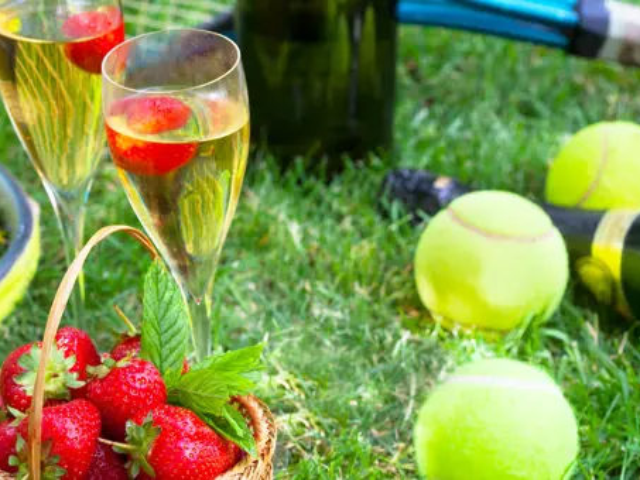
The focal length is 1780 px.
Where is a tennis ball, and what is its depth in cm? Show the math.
Pixel: (490, 263)
Opposite edges: (414, 267), (567, 259)
Size in the image = sqrt((567 - 414)^2 + (267 - 259)^2) = 153 px
Real size: about 7.4 cm
Depth = focal length * real size / size in the image = 1780 * 7.4 / 153 = 86.1 cm
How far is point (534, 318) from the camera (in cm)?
86.9
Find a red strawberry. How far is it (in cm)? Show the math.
Pixel: (55, 373)
Opposite edges: (2, 391), (93, 348)
Size in the image = sqrt((93 - 2)^2 + (391 - 348)^2) = 101 px
Real size: about 3.9 cm
Depth = focal length * real size / size in the image = 1780 * 3.9 / 101 = 68.7 cm
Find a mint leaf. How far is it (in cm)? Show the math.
Pixel: (164, 322)
Opposite edges: (158, 260), (167, 386)
Size in the image = sqrt((167 - 158)^2 + (386 - 260)^2) = 126 px
Real size: about 4.9 cm
Depth = focal length * real size / size in the image = 1780 * 4.9 / 126 = 69.2 cm
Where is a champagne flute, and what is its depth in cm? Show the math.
Pixel: (181, 150)
Opposite edges: (167, 31), (204, 356)
Size in the image = sqrt((204 - 167)^2 + (356 - 31)^2) = 327 px
Real size: about 12.6 cm
Depth = focal length * real size / size in the image = 1780 * 12.6 / 327 = 68.6 cm
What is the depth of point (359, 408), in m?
0.819
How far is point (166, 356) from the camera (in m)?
0.693
